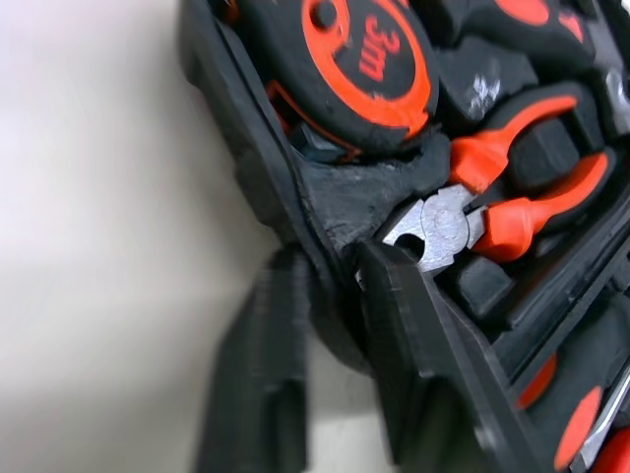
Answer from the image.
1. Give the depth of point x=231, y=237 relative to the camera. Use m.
0.102m
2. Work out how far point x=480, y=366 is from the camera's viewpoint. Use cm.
6.1cm
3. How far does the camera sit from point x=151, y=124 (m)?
0.098m
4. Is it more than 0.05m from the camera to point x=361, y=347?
Yes
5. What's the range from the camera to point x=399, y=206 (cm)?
11.0cm
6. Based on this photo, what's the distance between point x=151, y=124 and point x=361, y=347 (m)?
0.077m
